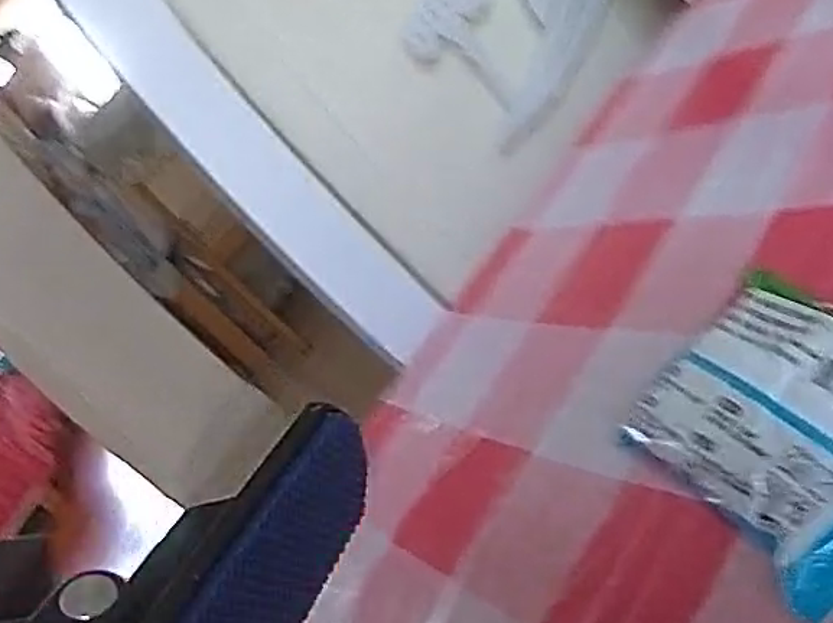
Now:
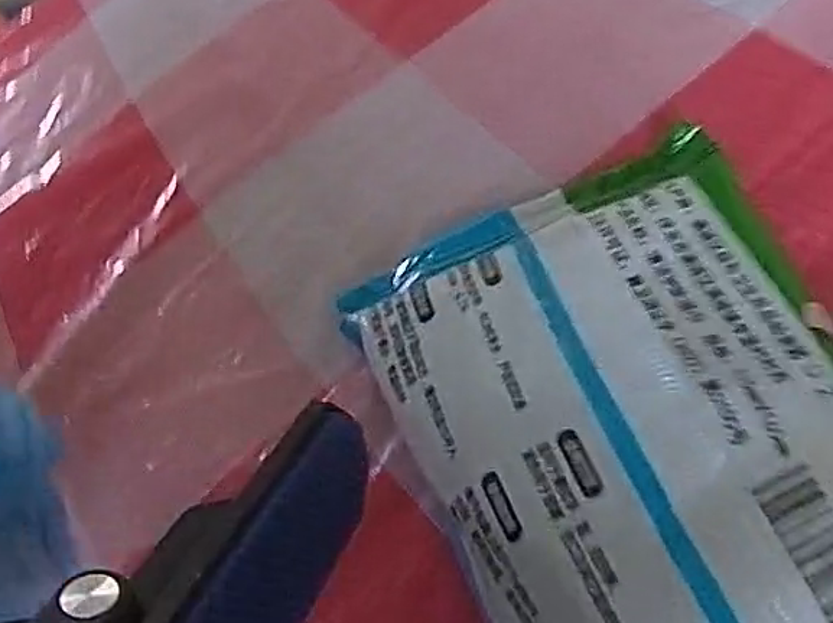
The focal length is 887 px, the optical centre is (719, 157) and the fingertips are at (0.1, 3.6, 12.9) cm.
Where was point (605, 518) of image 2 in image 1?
[747, 419]
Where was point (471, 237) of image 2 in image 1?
[666, 367]
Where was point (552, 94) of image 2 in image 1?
[688, 299]
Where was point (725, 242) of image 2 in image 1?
[778, 302]
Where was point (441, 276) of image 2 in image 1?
[656, 387]
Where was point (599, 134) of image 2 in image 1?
[716, 301]
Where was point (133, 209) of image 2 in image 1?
[492, 474]
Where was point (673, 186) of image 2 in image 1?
[750, 295]
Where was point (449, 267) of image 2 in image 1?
[659, 382]
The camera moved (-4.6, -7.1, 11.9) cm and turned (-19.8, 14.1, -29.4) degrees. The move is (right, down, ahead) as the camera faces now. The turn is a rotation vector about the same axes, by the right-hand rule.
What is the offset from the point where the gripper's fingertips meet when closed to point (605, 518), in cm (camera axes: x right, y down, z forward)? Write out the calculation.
Same point in image 1: (747, 419)
Lens distortion: noticeable, but triangulation still works here
Without the rotation = (747, 419) rotated by (19.8, -14.1, 29.4) degrees = (480, 45)
Shift in y = 45 − 518 = -473 px
Pixels from centre = 45 − 157 = -112 px
Depth = (focal length × move down − pixels from centre × move ahead) / shift = (887 × (-7.1) − (-112) × 11.9) / (-473) = (-6297.7 − (-1332.8)) / (-473) = -4964.9 / (-473) = 10.5 cm
Right of the camera ≈ -1.4 cm
Down from the camera ≈ 4.6 cm
From the fingertips = (right, down, depth) − fingertips = (-1.4, 4.6, 10.5) − (0.1, 3.6, 12.9) = (-1.5, 1.0, -2.4) cm
Between the fingers? maybe
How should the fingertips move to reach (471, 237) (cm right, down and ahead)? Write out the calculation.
Same point in image 1: (666, 367)
Lens distortion: small
Without the rotation = (666, 367) rotated by (19.8, -14.1, 29.4) degrees = (426, -42)
Shift in y = -42 − 237 = -279 px
Pixels from centre = -42 − 157 = -199 px
Depth = (focal length × move down − pixels from centre × move ahead) / shift = (887 × (-7.1) − (-199) × 11.9) / (-279) = (-6297.7 − (-2368.1)) / (-279) = -3929.6 / (-279) = 14.1 cm
Right of the camera ≈ -4.1 cm
Down from the camera ≈ 1.3 cm
From the fingertips = (right, down, depth) − fingertips = (-4.1, 1.3, 14.1) − (0.1, 3.6, 12.9) = (-4.2, -2.3, 1.2) cm
Between the fingers? no
